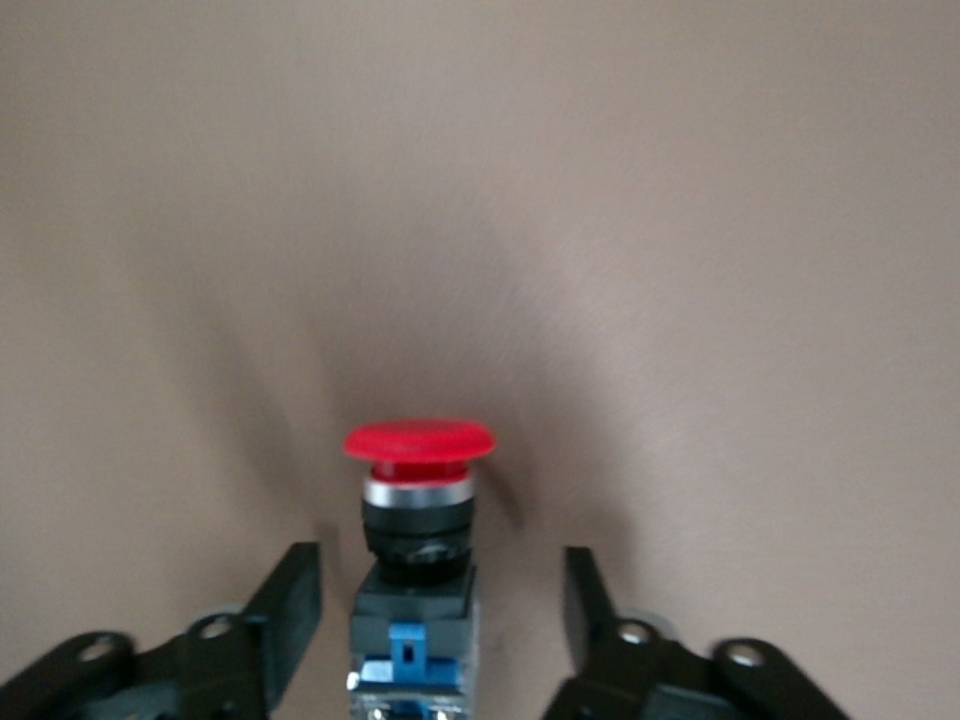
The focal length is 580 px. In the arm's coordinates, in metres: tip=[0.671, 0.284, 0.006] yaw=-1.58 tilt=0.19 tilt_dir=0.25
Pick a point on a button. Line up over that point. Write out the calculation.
Button: pixel (420, 444)
Where the gripper would land: (445, 573)
Gap right in the image ≈ -0.003 m
Gap up in the image ≈ 0.039 m
Image right, in the arm's axes = (cos(yaw), sin(yaw)) = (cos(-1.58), sin(-1.58)) = (-0.009, -1.000)
Image up, in the arm's axes = (-sin(yaw), cos(yaw)) = (1.000, -0.009)
Move = gap right × image right + gap up × image up = -0.003 × (-0.009, -1.000) + 0.039 × (1.000, -0.009) = (0.039, 0.003) m
Goal = tip + move = (0.671, 0.284) + (0.039, 0.003) = (0.710, 0.287) m
Length of the move = √(0.039² + 0.003²) = 0.039 m
Lined up already (within 0.02 m)? 0.039 ≥ 0.02, so no
